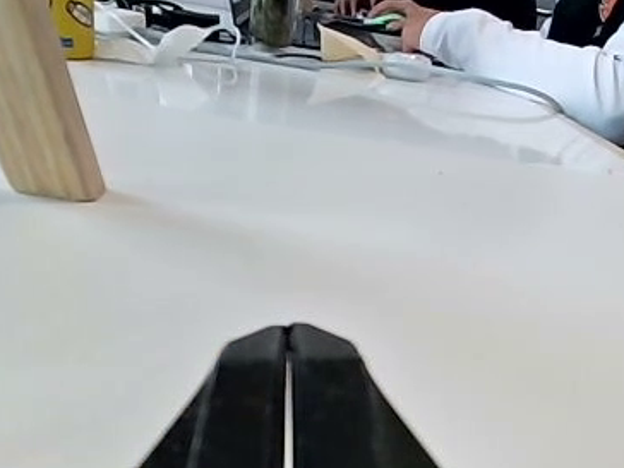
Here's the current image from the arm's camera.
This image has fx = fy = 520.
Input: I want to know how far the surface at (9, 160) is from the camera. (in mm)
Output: Approximately 216 mm.
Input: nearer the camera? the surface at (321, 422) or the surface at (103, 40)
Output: The surface at (321, 422).
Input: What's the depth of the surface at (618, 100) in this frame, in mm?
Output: Approximately 653 mm.
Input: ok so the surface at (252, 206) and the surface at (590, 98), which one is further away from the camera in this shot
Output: The surface at (590, 98).
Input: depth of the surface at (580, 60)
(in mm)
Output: Approximately 662 mm.
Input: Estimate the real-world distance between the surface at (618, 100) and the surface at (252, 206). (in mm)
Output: Approximately 567 mm.
